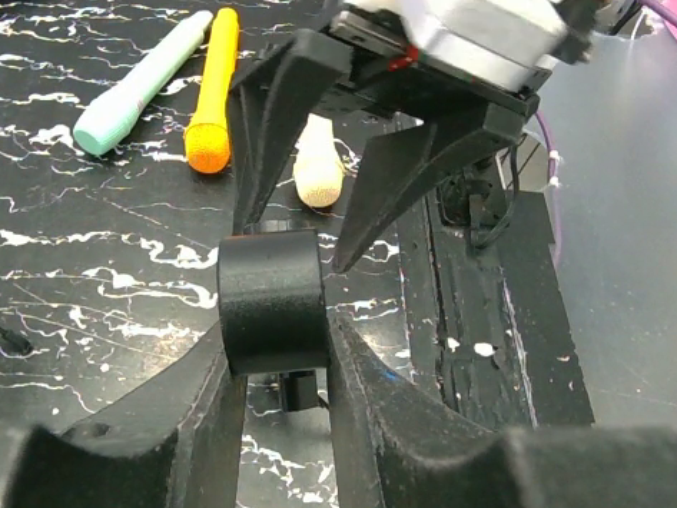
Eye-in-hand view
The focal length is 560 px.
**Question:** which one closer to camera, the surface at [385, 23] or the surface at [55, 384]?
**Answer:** The surface at [385, 23]

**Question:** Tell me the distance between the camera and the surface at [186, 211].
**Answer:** 532 mm

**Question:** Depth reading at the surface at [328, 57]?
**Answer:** 205 mm

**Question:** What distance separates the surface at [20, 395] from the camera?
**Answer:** 420 mm

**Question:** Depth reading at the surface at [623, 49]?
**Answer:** 772 mm

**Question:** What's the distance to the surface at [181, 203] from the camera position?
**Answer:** 535 mm

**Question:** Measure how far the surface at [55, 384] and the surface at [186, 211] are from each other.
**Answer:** 196 mm

